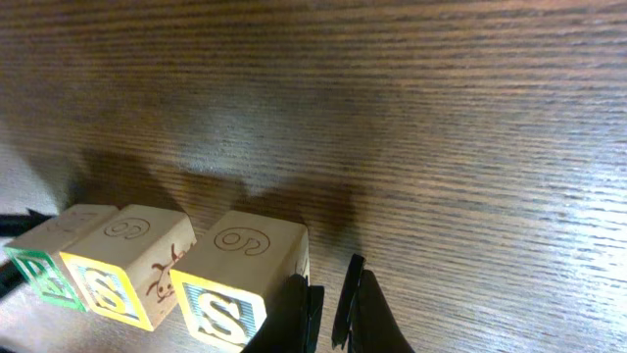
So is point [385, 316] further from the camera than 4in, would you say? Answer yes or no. No
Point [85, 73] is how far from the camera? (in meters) 0.107m
